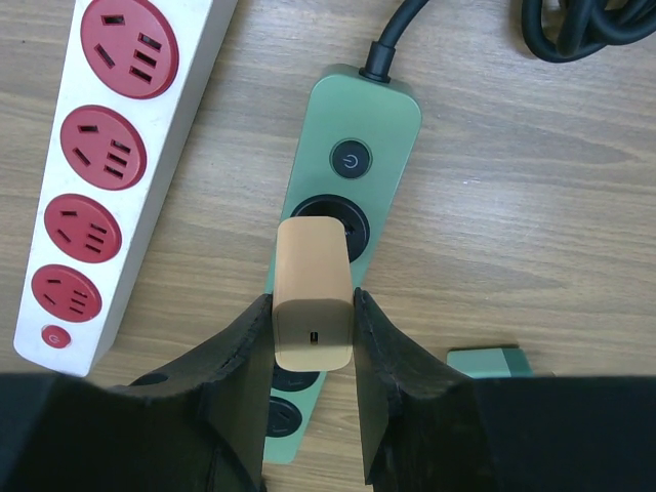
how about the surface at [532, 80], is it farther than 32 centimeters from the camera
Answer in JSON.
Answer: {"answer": false}
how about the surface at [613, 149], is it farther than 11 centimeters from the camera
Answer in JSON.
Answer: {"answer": true}
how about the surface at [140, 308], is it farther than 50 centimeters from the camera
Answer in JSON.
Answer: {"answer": false}
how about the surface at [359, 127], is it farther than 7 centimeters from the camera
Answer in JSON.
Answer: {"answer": true}
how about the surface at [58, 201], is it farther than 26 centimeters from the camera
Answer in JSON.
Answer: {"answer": false}
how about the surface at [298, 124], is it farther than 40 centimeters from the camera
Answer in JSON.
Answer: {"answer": false}
